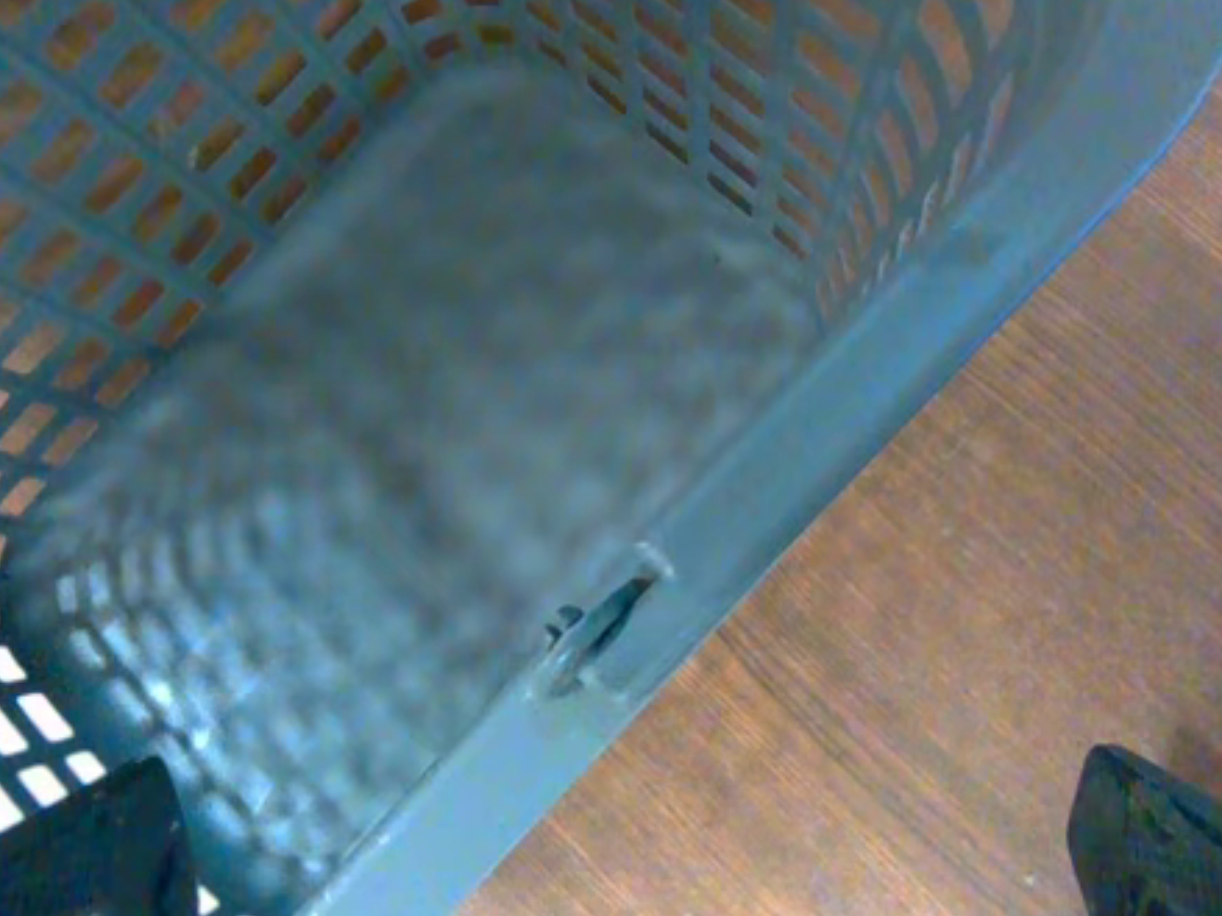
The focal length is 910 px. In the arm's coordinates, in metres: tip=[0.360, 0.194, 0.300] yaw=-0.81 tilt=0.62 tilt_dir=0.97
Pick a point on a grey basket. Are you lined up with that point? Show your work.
Grey basket: pixel (40, 151)
Spot straight below the gripper: (740, 666)
Gap right in the picture: about -0.216 m
Gap up in the picture: about 0.169 m
Picture right, in the arm's axes = (cos(yaw), sin(yaw)) = (cos(-0.81), sin(-0.81)) = (0.689, -0.724)
Picture up, in the arm's axes = (-sin(yaw), cos(yaw)) = (0.724, 0.689)
Move = gap right * picture right + gap up * picture up = -0.216 * (0.689, -0.724) + 0.169 * (0.724, 0.689) = (-0.026, 0.273) m
New position = tip + move = (0.360, 0.194) + (-0.026, 0.273) = (0.334, 0.467) m
Length of the move = sqrt((-0.026)^2 + 0.273^2) = 0.274 m
Lined up (within 0.02 m)? 0.274 >= 0.02, so no
